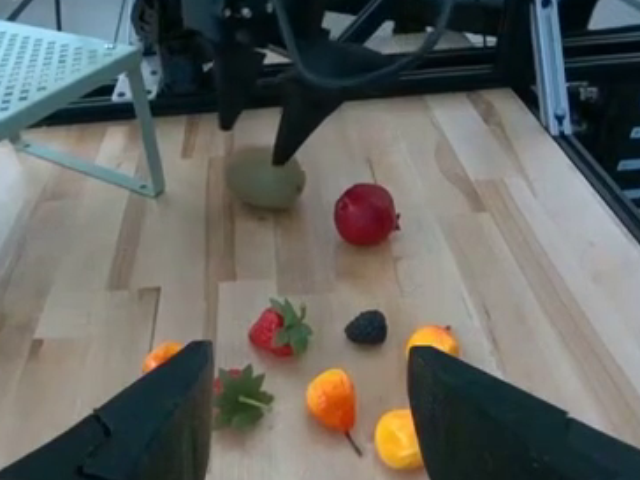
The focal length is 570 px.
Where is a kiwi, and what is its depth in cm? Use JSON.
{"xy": [268, 185], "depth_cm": 46.7}
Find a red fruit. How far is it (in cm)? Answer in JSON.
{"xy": [366, 218], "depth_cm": 42.4}
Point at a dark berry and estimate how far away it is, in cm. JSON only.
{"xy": [366, 331], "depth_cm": 36.4}
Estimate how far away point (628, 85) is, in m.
0.627
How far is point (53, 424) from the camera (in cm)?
34.6
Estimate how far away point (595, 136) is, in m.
0.667
